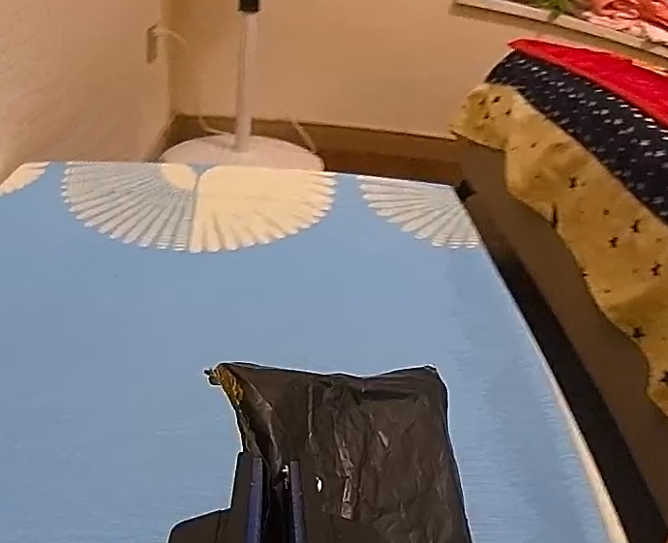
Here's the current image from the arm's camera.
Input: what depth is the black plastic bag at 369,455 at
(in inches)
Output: 5.3 in
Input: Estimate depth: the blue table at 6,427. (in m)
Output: 0.281 m
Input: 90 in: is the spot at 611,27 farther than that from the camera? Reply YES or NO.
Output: NO
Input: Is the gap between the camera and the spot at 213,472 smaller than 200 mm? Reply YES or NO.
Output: NO
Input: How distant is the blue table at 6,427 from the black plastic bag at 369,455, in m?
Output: 0.241 m
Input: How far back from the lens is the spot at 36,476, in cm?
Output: 25.8 cm
